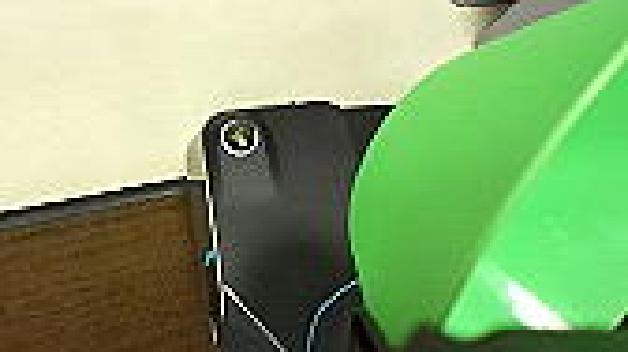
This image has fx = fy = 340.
What is the direct line distance between the point at (x=390, y=264) and the point at (x=315, y=181) in mm? Just the number.
346
Report the depth value at the point at (x=229, y=155). Use mm. Just the number.
471
How far is the point at (x=140, y=24) from me, looking through this camera in mm? Just the number.
811
